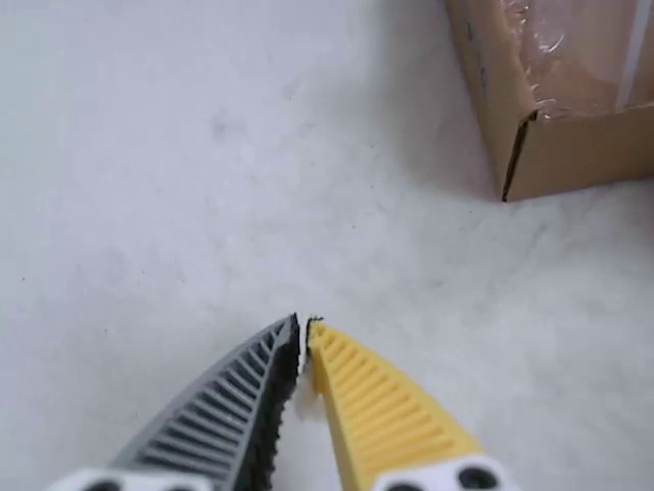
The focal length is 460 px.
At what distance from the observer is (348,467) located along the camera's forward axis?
0.088 meters

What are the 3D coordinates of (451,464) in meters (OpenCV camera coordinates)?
(0.021, 0.037, 0.078)

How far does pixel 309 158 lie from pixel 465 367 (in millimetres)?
106

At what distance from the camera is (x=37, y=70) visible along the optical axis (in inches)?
10.45

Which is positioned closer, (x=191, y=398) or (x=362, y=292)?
(x=191, y=398)

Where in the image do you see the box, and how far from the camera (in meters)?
[521, 153], 0.145 meters

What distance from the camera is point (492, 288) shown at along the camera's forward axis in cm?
16.3

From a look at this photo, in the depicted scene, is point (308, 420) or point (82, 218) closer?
point (308, 420)

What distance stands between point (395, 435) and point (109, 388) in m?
0.133

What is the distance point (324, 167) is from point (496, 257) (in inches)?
3.08

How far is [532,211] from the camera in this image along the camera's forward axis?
170 millimetres

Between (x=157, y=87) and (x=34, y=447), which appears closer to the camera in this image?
(x=34, y=447)

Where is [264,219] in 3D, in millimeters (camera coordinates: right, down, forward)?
(-27, -12, 193)

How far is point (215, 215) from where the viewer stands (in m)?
0.199

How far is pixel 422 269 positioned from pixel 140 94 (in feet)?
0.561

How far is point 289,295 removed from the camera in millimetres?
177

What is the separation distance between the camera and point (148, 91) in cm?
23.8

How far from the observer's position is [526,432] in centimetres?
14.3
